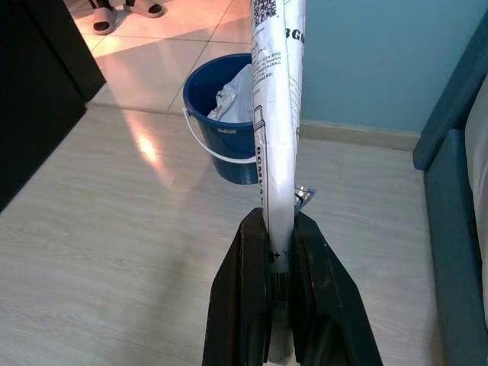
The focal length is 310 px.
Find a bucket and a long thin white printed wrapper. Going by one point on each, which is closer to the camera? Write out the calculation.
Bucket: at (229, 141), depth ≈ 74.6 cm
Long thin white printed wrapper: at (273, 123), depth ≈ 8.4 cm
Depths: 8.4 < 74.6
Closer: long thin white printed wrapper
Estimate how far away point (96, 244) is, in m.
0.873
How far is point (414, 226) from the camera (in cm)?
81.4
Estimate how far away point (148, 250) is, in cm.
84.9
